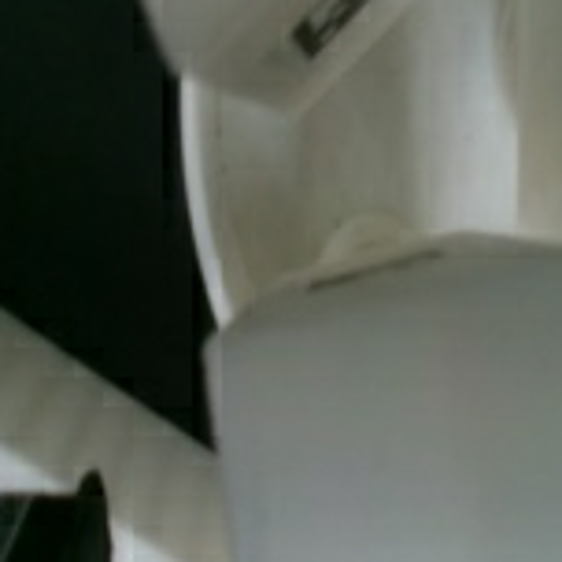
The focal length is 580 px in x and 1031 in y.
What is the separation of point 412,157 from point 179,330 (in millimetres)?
65

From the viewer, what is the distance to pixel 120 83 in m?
0.145

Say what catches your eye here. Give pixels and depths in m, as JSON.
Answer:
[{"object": "tagged stool legs", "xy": [397, 371], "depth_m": 0.051}]

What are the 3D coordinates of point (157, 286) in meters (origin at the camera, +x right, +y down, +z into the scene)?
(-0.032, 0.001, 0.154)

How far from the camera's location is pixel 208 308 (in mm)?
155

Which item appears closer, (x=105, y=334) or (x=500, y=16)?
(x=500, y=16)

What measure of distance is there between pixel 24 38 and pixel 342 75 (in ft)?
0.254

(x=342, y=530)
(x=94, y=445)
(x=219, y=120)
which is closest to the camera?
(x=342, y=530)

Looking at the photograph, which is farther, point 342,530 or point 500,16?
point 500,16

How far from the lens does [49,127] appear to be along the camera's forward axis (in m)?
0.148

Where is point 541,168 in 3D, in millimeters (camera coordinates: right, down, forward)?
(47, -11, 103)

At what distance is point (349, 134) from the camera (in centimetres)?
13.7

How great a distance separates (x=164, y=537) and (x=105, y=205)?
5.0 cm

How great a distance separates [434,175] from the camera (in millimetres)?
137

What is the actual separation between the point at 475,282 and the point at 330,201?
0.299 feet

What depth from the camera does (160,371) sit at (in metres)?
0.158

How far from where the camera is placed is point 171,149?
5.81 inches

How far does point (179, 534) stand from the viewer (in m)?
0.138
